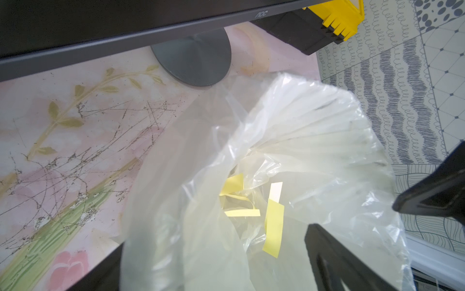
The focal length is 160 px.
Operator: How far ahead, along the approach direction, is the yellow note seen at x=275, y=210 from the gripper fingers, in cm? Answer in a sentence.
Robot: The forward distance from the fingertips along the gripper's axis to the yellow note seen at x=275, y=210 is 10.9 cm.
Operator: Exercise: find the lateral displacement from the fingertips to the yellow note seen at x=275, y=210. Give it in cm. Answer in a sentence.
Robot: Lining my fingers up with the yellow note seen at x=275, y=210 takes a sideways move of 6.6 cm right.
